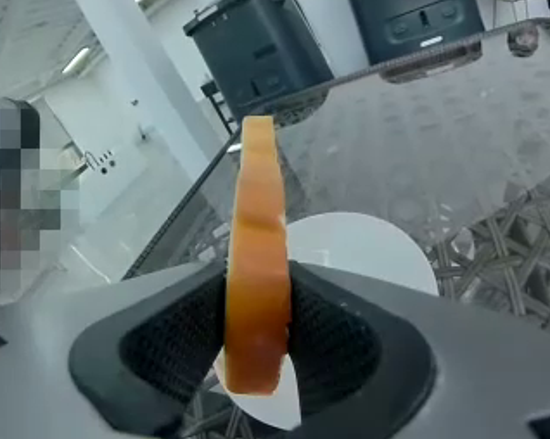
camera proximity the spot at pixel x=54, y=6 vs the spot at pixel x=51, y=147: The spot at pixel x=54, y=6
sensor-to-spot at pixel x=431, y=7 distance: 0.78 m
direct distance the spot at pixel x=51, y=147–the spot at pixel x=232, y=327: 6.51 m
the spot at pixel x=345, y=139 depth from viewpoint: 0.33 m
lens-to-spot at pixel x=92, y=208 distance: 3.38 m
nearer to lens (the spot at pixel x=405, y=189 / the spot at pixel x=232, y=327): The spot at pixel x=232, y=327
